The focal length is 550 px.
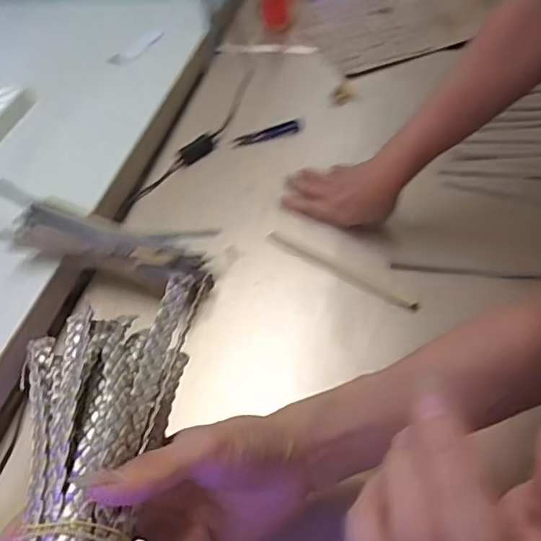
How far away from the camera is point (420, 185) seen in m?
0.669

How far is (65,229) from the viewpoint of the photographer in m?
0.595

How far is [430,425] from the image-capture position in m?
0.169

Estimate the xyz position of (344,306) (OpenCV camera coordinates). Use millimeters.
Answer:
(77, 38, 571)

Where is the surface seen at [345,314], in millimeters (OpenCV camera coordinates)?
(77, 45, 567)

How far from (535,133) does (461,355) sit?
1.588ft

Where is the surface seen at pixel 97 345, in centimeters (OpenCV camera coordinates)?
(-8.9, 3.9, 28.2)

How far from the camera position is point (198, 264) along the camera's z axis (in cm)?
59.1

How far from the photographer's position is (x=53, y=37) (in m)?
1.088

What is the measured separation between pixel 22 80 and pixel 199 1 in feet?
1.333

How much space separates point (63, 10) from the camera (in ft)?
3.593

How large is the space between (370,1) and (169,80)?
42.9cm

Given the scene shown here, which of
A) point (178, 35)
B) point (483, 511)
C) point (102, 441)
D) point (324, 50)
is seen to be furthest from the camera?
point (178, 35)

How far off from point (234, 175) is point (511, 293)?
36.7cm

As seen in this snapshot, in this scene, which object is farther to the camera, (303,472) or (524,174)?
(524,174)

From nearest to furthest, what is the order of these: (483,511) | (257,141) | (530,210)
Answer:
(483,511)
(530,210)
(257,141)

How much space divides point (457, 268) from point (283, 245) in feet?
0.633

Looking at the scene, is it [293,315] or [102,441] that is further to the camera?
[293,315]

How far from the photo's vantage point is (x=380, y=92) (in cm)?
81.4

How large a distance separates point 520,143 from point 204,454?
617 millimetres

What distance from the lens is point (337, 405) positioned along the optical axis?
12.22 inches

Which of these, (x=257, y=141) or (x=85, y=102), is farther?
(x=85, y=102)

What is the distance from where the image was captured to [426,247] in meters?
0.600
